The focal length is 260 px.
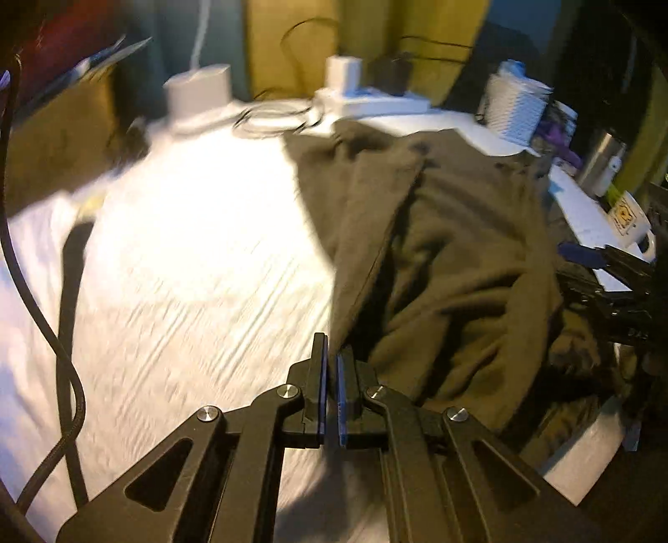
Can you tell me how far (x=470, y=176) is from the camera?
8.58 inches

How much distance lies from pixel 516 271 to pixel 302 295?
13.9cm

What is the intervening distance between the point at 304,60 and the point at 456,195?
0.299 meters

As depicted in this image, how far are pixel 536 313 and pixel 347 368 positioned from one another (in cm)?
11.4

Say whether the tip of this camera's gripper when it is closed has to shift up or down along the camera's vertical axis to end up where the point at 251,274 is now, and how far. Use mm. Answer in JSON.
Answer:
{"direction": "up", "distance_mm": 35}

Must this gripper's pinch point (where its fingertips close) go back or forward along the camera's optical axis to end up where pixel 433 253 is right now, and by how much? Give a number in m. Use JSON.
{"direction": "forward", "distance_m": 0.021}

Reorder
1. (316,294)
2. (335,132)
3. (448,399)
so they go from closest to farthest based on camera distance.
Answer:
(448,399)
(316,294)
(335,132)

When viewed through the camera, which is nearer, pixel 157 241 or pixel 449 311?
pixel 449 311

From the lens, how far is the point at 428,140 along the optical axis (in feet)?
0.788

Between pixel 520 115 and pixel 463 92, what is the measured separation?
121 mm

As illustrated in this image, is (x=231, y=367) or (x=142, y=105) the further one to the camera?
(x=142, y=105)

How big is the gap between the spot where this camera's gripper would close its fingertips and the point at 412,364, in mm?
43

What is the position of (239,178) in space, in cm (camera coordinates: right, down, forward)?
(-8.4, -8.8, 20.9)

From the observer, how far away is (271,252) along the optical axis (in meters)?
0.167

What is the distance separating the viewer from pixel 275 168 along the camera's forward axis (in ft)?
0.724

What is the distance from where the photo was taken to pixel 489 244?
16.3 cm

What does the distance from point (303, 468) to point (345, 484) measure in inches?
0.88

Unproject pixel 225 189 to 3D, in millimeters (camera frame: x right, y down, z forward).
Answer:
(-92, -74, 199)

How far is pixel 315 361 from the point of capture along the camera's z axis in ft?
0.313

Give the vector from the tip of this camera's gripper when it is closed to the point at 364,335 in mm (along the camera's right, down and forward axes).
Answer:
(16, -5, -4)

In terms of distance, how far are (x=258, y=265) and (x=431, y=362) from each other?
0.117 metres

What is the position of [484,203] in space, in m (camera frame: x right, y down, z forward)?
(0.132, -0.063, 0.189)

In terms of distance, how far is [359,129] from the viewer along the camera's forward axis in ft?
0.726

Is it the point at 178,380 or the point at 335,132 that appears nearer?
the point at 178,380

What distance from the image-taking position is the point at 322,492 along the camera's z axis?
9.2cm

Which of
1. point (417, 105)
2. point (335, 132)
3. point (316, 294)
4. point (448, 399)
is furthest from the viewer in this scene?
point (417, 105)

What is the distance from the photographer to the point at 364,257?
0.140 metres
